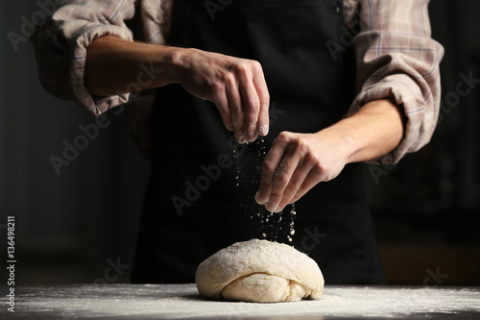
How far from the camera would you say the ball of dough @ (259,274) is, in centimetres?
about 145.5 cm
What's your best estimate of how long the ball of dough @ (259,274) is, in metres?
about 0.200 m
